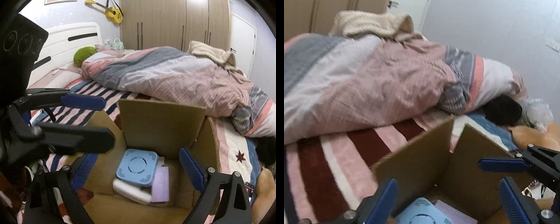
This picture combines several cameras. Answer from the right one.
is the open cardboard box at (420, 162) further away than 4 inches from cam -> Yes.
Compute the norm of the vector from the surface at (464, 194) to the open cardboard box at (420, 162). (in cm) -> 13 centimeters.
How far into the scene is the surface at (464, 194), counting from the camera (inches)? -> 12 inches.
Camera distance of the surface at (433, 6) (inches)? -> 104 inches.
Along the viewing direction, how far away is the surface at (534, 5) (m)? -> 1.43 meters.
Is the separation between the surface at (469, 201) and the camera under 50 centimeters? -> Yes.
